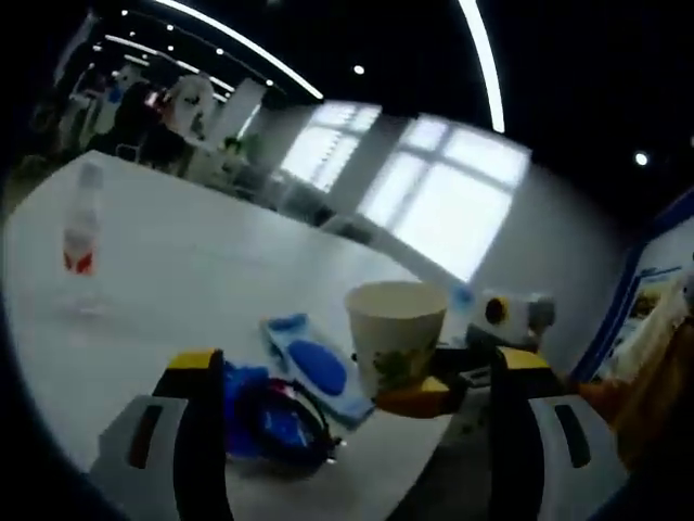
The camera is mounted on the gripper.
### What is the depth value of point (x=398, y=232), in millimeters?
2730 mm

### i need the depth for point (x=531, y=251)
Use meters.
1.822 m

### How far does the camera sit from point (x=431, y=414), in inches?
4.8 in

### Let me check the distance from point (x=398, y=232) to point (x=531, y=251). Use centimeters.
156.6 cm

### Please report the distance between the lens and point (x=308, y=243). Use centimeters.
101.2 cm

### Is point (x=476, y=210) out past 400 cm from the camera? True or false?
false

